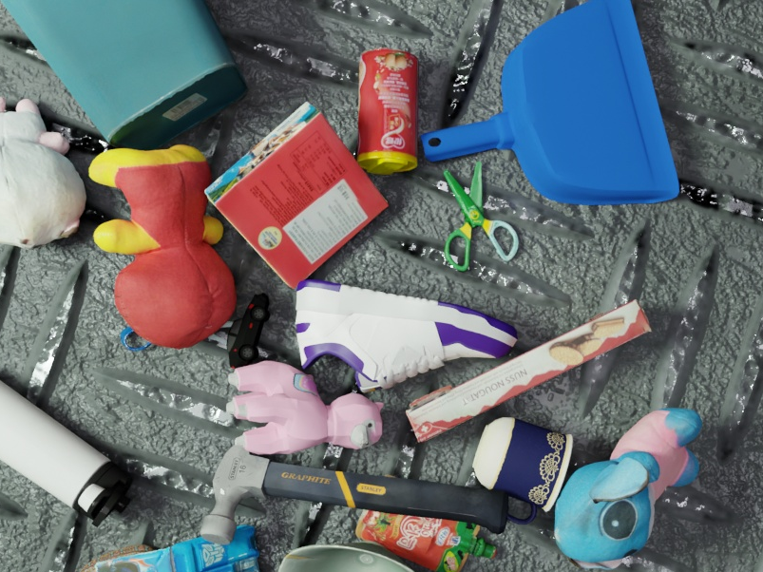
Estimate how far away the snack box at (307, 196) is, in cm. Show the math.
Endpoints: (246, 240), (349, 151)
Real size ≈ 14.5 cm
Apparent size = sqrt((349 - 246)^2 + (240 - 151)^2) = 136 px
Focal length ≈ 870 px
Depth = focal length * real size / apparent size = 870 * 14.5 / 136 = 92.8 cm
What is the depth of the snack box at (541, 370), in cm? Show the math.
Endpoints: (411, 425), (645, 316)
Real size ≈ 28.0 cm
Apparent size = sqrt((645 - 411)^2 + (425 - 316)^2) = 258 px
Depth = focal length * real size / apparent size = 870 * 28.0 / 258 = 94.4 cm
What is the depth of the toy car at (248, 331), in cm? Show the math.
Endpoints: (256, 293), (241, 366)
Real size ≈ 8.2 cm
Apparent size = sqrt((256 - 241)^2 + (366 - 293)^2) = 75 px
Depth = focal length * real size / apparent size = 870 * 8.2 / 75 = 95.1 cm
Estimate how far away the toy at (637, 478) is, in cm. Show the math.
Endpoints: (684, 408), (571, 559)
Real size ≈ 19.3 cm
Apparent size = sqrt((684 - 571)^2 + (559 - 408)^2) = 189 px
Depth = focal length * real size / apparent size = 870 * 19.3 / 189 = 88.8 cm
